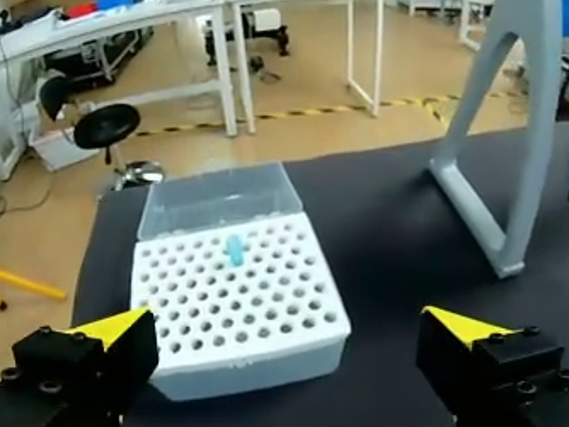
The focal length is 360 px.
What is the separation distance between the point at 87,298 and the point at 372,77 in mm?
2468

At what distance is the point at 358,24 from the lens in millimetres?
3415

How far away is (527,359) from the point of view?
0.216 feet

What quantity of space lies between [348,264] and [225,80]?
158.7cm

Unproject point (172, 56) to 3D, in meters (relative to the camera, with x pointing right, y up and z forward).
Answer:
(-1.040, 1.433, 3.014)

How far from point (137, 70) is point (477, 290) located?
3.247m

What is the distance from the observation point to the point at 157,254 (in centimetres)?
24.2

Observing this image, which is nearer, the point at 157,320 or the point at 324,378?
the point at 157,320

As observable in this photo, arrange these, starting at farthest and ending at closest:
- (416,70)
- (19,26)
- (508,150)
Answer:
1. (416,70)
2. (19,26)
3. (508,150)

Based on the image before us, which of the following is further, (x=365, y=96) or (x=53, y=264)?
(x=365, y=96)

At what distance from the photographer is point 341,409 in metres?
0.220

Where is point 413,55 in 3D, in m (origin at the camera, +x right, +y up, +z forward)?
(1.093, 1.320, 2.712)

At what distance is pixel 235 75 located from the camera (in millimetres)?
2556

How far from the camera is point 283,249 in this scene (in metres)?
0.243

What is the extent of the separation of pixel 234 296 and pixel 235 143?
5.596 feet

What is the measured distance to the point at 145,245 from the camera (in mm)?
249

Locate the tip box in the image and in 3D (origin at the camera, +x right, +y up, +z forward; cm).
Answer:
(235, 300), at (-2.9, -5.3, 21.5)

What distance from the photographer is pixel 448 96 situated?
84.51 inches
